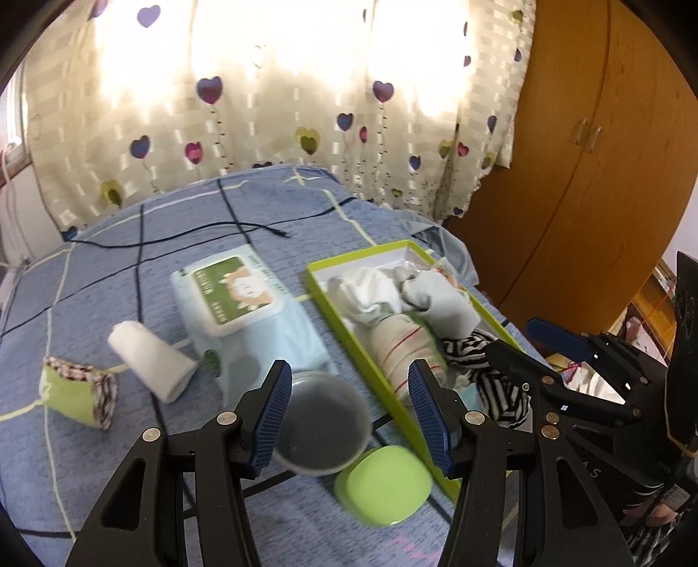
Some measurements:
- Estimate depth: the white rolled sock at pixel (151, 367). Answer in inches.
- Estimated at 7.4 inches.
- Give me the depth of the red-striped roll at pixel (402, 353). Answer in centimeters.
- Its depth is about 20.1 centimeters.
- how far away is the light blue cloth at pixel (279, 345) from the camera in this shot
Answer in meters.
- I'd estimate 0.192 meters.
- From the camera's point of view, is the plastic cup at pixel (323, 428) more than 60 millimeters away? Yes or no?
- yes
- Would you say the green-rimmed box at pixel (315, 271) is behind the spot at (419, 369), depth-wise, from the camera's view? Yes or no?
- yes
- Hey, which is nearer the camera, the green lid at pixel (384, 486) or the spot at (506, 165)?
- It's the green lid at pixel (384, 486).
